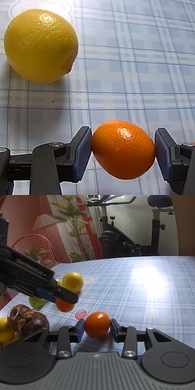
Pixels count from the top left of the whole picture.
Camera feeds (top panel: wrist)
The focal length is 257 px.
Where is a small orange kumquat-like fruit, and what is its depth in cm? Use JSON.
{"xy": [124, 149], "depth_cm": 12.7}
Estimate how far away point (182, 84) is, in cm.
25.9
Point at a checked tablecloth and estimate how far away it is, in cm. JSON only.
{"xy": [161, 46], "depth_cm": 27.7}
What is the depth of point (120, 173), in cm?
12.9
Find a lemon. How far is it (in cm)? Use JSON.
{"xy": [40, 46], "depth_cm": 17.1}
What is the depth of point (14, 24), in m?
0.176
